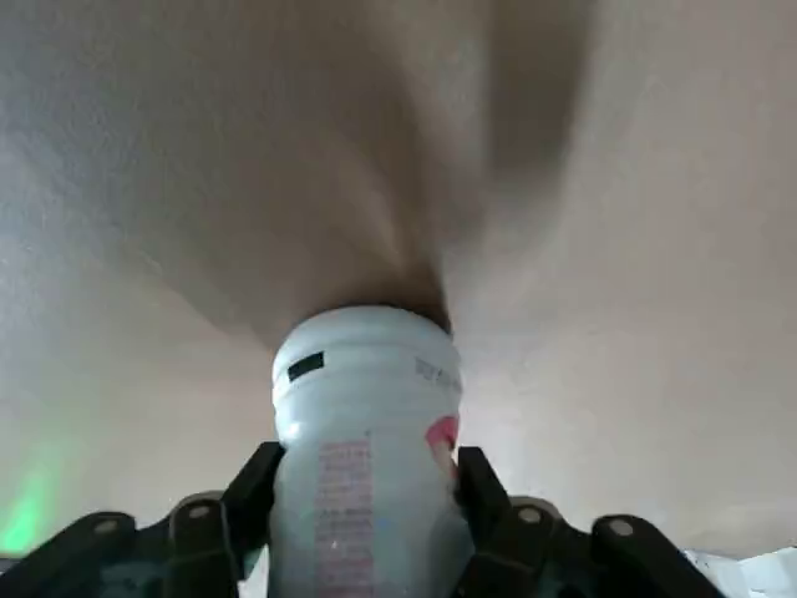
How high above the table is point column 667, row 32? 0.0 cm.
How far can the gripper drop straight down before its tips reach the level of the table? 3.7 cm.
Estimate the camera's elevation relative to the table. 8.6 cm.
